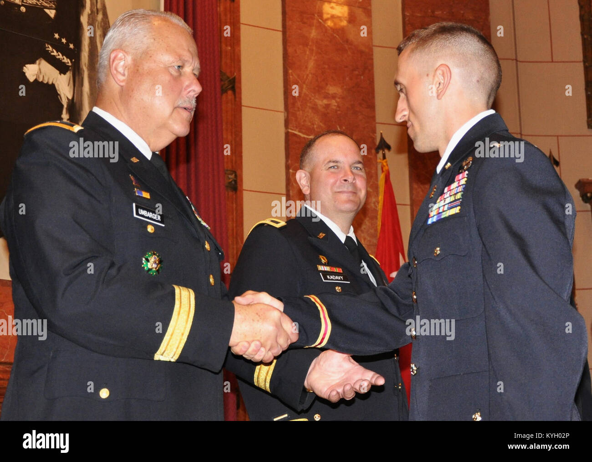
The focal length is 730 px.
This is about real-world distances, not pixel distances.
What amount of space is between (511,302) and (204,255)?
123 cm

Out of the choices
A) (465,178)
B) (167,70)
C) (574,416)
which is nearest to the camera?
(574,416)

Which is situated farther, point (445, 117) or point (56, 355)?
point (445, 117)

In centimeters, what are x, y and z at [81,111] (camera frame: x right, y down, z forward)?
(-154, -86, 528)

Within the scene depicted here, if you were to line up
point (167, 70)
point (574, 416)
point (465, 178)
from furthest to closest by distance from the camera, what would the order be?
point (167, 70) > point (465, 178) > point (574, 416)

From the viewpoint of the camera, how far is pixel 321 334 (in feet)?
10.1

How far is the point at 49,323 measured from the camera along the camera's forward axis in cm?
234

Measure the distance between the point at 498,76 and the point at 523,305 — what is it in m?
1.16

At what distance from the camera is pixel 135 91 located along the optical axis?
9.58 feet

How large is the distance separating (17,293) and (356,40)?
557 cm

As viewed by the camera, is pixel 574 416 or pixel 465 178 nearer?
pixel 574 416

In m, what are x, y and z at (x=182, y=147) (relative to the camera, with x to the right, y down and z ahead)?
(-0.85, -0.62, 5.52)

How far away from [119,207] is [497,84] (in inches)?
60.2

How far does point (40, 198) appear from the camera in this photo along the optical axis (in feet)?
7.77

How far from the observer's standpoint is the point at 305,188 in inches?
168

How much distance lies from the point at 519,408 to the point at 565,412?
0.12m

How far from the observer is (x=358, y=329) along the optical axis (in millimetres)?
3123

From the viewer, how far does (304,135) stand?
688 cm

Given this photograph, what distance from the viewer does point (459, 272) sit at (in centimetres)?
239

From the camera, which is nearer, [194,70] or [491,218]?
[491,218]

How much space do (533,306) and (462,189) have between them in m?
0.56

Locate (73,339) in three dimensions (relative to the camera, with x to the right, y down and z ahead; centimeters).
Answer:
(-70, 34, 231)

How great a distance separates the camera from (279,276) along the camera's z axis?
344 centimetres
